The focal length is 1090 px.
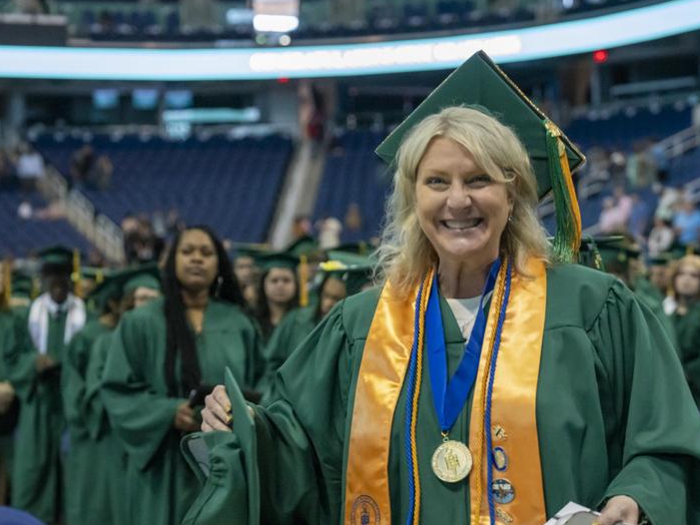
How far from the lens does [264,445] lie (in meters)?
2.25

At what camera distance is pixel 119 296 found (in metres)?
6.08

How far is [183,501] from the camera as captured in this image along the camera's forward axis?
464 centimetres

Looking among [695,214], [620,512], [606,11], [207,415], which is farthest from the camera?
[606,11]

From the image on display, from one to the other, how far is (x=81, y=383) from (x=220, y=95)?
64.8 feet

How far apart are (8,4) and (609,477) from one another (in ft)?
73.2

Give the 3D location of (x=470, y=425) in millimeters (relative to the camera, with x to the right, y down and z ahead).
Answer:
(238, 322, 2148)

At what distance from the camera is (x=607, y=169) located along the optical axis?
17.3 metres

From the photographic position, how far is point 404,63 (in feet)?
73.3

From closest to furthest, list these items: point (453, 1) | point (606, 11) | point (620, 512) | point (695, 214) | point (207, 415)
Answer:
point (620, 512) → point (207, 415) → point (695, 214) → point (606, 11) → point (453, 1)

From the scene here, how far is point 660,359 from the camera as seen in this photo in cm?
212

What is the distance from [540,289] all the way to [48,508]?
17.6ft

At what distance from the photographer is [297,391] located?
7.92ft

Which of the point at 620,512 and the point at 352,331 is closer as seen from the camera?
the point at 620,512

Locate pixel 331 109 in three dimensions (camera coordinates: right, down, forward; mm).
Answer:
(-422, -3410, 24361)

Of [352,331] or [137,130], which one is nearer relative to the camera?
[352,331]

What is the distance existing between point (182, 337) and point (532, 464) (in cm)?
271

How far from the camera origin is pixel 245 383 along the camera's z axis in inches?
189

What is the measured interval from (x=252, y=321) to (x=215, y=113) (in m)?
21.0

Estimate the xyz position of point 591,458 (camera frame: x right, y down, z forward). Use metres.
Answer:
(0.47, 0.38, 2.10)

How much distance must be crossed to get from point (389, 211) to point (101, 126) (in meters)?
23.8

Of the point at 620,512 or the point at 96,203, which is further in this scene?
the point at 96,203

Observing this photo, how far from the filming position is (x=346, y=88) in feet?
81.0
